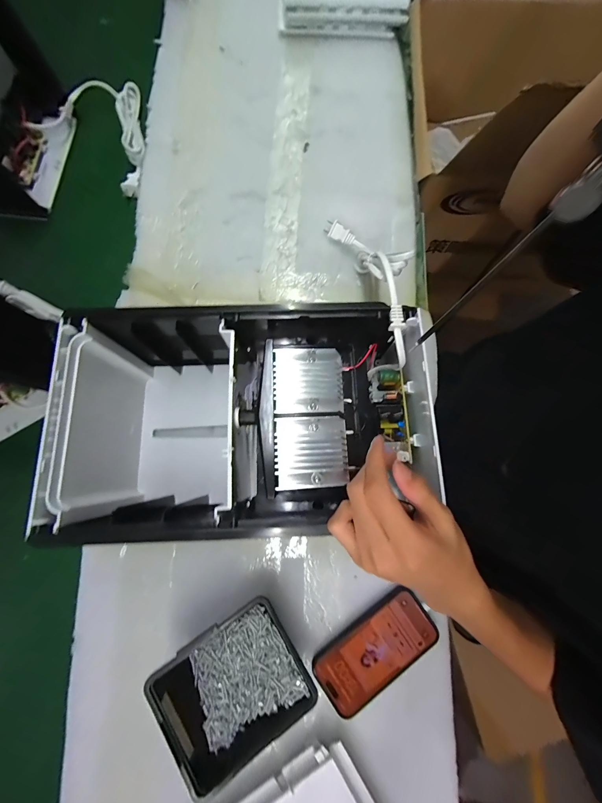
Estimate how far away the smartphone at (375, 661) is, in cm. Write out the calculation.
Edge pixels: (325, 694), (424, 608)
Actual size across the line of sight ≈ 15.4 cm
Size in pixels = √((424 - 325)² + (694 - 608)²) = 131 px
Focal length ≈ 290 px
Distance = focal length × actual size / size in pixels = 290 × 15.4 / 131 = 34.1 cm
